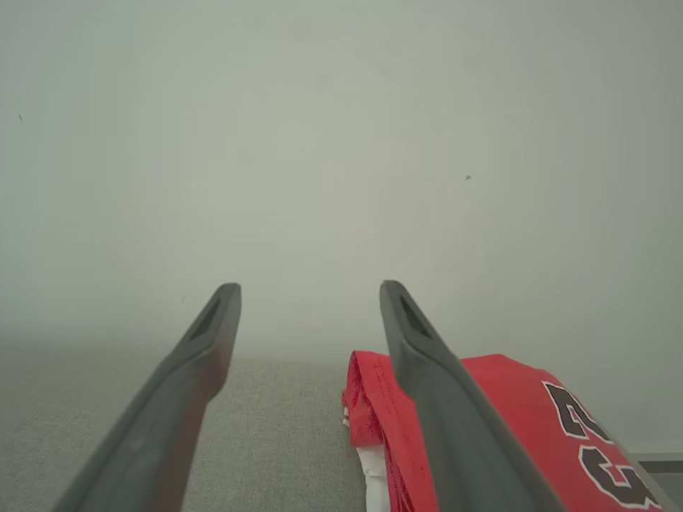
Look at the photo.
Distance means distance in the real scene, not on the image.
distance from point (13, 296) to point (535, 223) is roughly 778 millimeters
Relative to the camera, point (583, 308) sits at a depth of 538 millimeters.
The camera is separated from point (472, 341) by 549 millimeters.
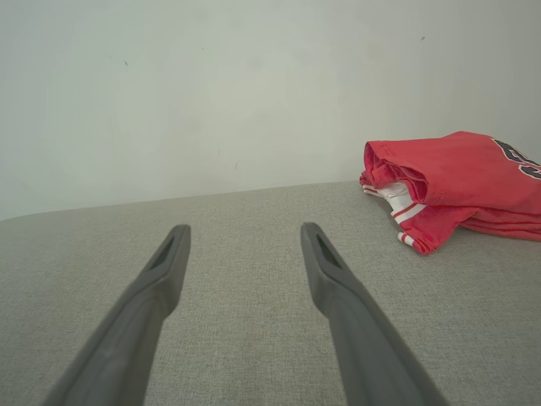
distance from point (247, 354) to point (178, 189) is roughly 538 millimeters
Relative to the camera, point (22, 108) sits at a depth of 604 millimeters.
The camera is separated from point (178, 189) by 674 millimeters.
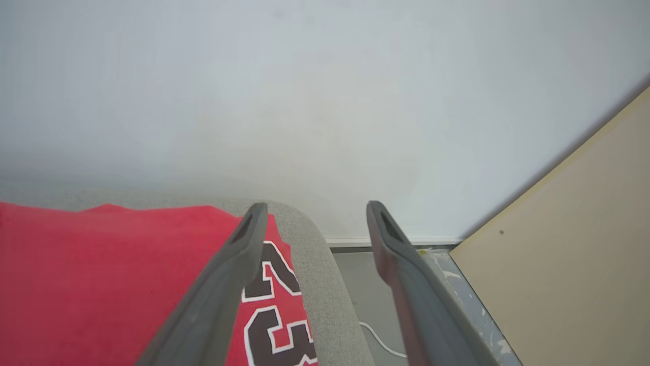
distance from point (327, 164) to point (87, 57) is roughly 346 millimeters
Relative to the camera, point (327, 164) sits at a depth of 458 millimeters.
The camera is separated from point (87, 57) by 263 millimeters.
